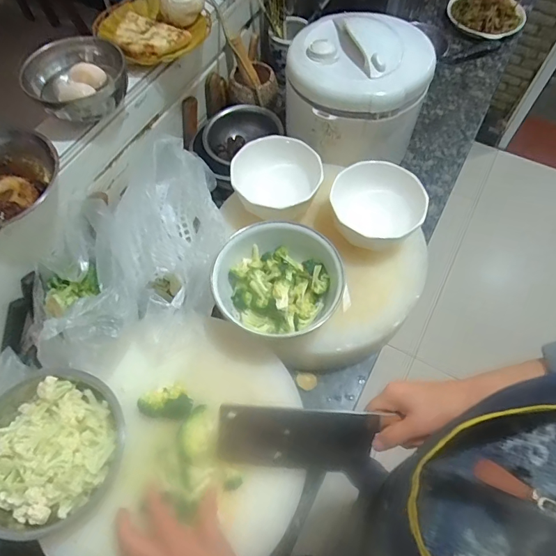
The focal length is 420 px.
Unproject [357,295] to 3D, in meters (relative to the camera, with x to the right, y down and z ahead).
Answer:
(0.130, 0.028, 0.683)

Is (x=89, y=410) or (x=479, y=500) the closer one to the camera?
(x=479, y=500)

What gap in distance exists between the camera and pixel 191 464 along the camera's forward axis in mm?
540

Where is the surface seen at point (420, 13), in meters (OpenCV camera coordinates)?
(0.392, -0.728, 1.153)

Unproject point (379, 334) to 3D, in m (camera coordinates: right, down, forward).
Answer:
(0.155, 0.087, 0.641)

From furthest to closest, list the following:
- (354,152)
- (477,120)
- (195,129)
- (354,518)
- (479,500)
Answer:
(354,518), (477,120), (195,129), (354,152), (479,500)

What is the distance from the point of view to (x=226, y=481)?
1.761ft

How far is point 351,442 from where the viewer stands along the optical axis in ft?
1.673

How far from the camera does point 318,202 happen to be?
75.5 centimetres

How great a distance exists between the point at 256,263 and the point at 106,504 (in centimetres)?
38.7

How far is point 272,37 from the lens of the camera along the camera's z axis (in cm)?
95.6

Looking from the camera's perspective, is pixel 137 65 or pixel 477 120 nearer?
pixel 137 65

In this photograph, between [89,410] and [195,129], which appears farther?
[195,129]

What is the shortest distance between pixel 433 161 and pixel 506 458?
79.7 cm

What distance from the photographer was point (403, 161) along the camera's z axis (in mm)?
936

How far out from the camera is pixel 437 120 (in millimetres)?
995

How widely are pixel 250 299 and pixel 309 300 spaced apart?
0.089 metres

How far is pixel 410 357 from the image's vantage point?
1.457 metres

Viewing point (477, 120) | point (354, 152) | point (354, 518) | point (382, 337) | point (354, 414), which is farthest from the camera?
point (354, 518)

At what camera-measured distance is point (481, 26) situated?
3.735ft

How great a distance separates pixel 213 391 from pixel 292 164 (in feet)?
1.325

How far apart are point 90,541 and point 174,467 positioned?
5.11 inches

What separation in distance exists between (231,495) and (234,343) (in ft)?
0.677
